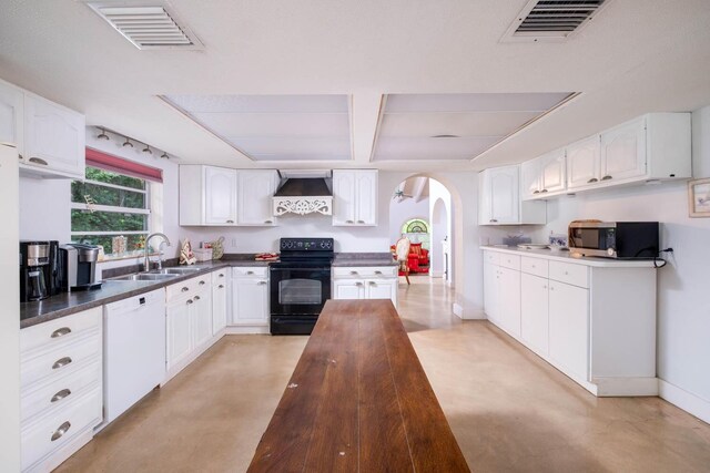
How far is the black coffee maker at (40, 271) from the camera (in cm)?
196.0
